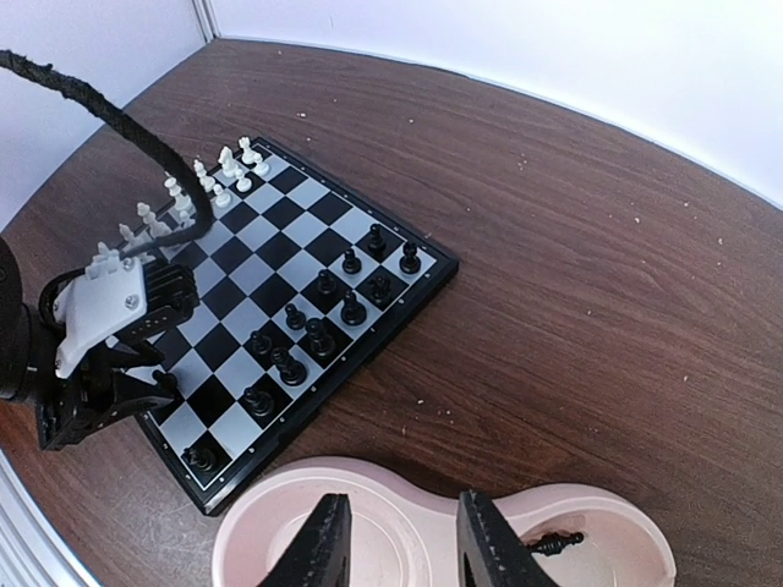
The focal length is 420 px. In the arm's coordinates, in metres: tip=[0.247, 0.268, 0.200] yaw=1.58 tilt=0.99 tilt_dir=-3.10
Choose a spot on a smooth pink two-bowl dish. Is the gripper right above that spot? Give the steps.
Smooth pink two-bowl dish: pixel (404, 537)
Spot straight below the gripper: (416, 522)
Gap right in the picture: about -0.008 m
Gap up in the picture: about -0.009 m
Picture right, in the arm's axes = (cos(yaw), sin(yaw)) = (cos(1.58), sin(1.58)) = (-0.009, 1.000)
Picture up, in the arm's axes = (-sin(yaw), cos(yaw)) = (-1.000, -0.009)
Move = gap right * picture right + gap up * picture up = -0.008 * (-0.009, 1.000) + (-0.009) * (-1.000, -0.009) = (0.009, -0.008) m
Goal = tip + move = (0.247, 0.268) + (0.009, -0.008) = (0.256, 0.260) m
Distance to move = sqrt(0.009^2 + (-0.008)^2) = 0.012 m
Lined up (within 0.02 m)? 0.012 < 0.02, so yes
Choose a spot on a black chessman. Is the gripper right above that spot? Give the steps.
Black chessman: pixel (291, 369)
Spot straight below the gripper: (416, 522)
Gap right in the picture: about -0.085 m
Gap up in the picture: about 0.103 m
Picture right, in the arm's axes = (cos(yaw), sin(yaw)) = (cos(1.58), sin(1.58)) = (-0.009, 1.000)
Picture up, in the arm's axes = (-sin(yaw), cos(yaw)) = (-1.000, -0.009)
Move = gap right * picture right + gap up * picture up = -0.085 * (-0.009, 1.000) + 0.103 * (-1.000, -0.009) = (-0.102, -0.086) m
Goal = tip + move = (0.247, 0.268) + (-0.102, -0.086) = (0.145, 0.182) m
Distance to move = sqrt((-0.102)^2 + (-0.086)^2) = 0.133 m
Lined up (within 0.02 m)? 0.133 >= 0.02, so no
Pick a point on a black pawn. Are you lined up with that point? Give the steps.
Black pawn: pixel (409, 263)
Spot straight below the gripper: (416, 522)
Gap right in the picture: about -0.001 m
Gap up in the picture: about 0.196 m
Picture right, in the arm's axes = (cos(yaw), sin(yaw)) = (cos(1.58), sin(1.58)) = (-0.009, 1.000)
Picture up, in the arm's axes = (-sin(yaw), cos(yaw)) = (-1.000, -0.009)
Move = gap right * picture right + gap up * picture up = -0.001 * (-0.009, 1.000) + 0.196 * (-1.000, -0.009) = (-0.196, -0.003) m
Goal = tip + move = (0.247, 0.268) + (-0.196, -0.003) = (0.051, 0.265) m
Distance to move = sqrt((-0.196)^2 + (-0.003)^2) = 0.196 m
Lined up (within 0.02 m)? 0.196 >= 0.02, so no
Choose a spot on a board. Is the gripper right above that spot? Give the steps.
Board: pixel (284, 231)
Spot straight below the gripper: (416, 522)
Gap right in the picture: about -0.113 m
Gap up in the picture: about 0.238 m
Picture right, in the arm's axes = (cos(yaw), sin(yaw)) = (cos(1.58), sin(1.58)) = (-0.009, 1.000)
Picture up, in the arm's axes = (-sin(yaw), cos(yaw)) = (-1.000, -0.009)
Move = gap right * picture right + gap up * picture up = -0.113 * (-0.009, 1.000) + 0.238 * (-1.000, -0.009) = (-0.237, -0.115) m
Goal = tip + move = (0.247, 0.268) + (-0.237, -0.115) = (0.010, 0.153) m
Distance to move = sqrt((-0.237)^2 + (-0.115)^2) = 0.263 m
Lined up (within 0.02 m)? 0.263 >= 0.02, so no
